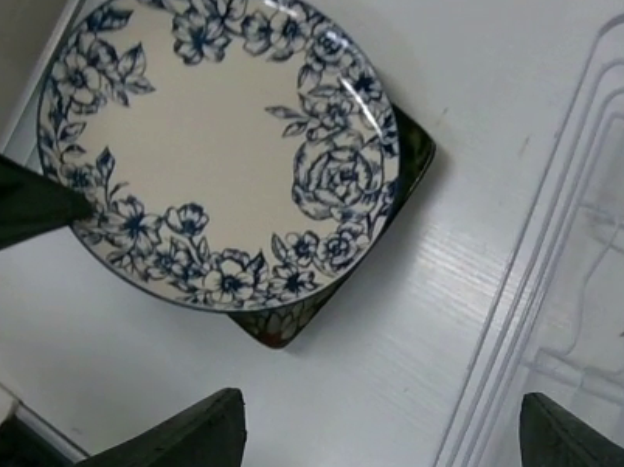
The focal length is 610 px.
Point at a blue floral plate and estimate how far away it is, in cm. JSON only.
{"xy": [219, 120], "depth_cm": 38.7}
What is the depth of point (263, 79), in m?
0.39
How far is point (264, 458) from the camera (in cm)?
46.3
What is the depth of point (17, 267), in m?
0.53
